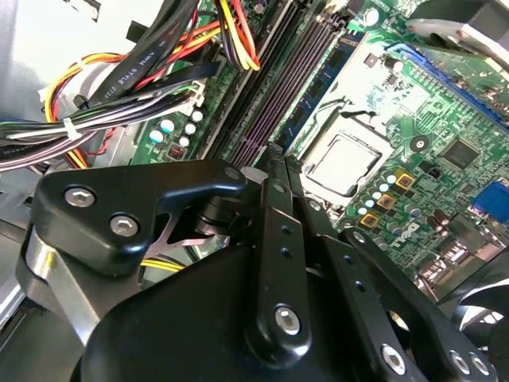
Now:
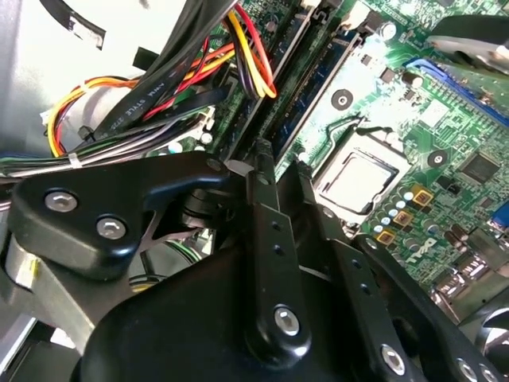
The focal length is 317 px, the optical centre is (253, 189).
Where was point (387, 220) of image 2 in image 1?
[371, 202]
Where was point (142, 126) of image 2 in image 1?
[134, 95]
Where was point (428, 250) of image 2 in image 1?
[411, 235]
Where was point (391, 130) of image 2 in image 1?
[375, 114]
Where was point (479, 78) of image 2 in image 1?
[451, 59]
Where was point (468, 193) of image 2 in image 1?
[449, 179]
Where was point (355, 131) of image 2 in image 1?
[340, 114]
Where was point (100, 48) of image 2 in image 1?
[95, 20]
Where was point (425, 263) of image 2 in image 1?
[409, 248]
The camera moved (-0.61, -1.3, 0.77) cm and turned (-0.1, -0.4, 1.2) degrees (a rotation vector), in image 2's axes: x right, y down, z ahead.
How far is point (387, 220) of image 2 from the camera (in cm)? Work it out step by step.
Match in image 1: (371, 202)
Lens distortion: small
With the camera's turn undone = (371, 202) rotated by (0.1, 0.4, -1.2) degrees = (374, 199)
Parallax in y = 199 - 220 = -21 px
Pixels from centre = 199 - 189 = 10 px
Depth = (focal length * move down - pixels from centre * move ahead) / parallax = (317 * (-1.3) - 10 * 0.77) / (-21) = (-412.1 - 7.7) / (-21) = -419.8 / (-21) = 20.0 cm
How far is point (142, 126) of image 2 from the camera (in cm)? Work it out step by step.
Match in image 1: (134, 95)
Lens distortion: small
With the camera's turn undone = (134, 95) rotated by (0.1, 0.4, -1.2) degrees = (135, 97)
Parallax in y = 97 - 126 = -29 px
Pixels from centre = 97 - 189 = -92 px
Depth = (focal length * move down - pixels from centre * move ahead) / parallax = (317 * (-1.3) - (-92) * 0.77) / (-29) = (-412.1 - (-70.84)) / (-29) = -341.26 / (-29) = 11.8 cm
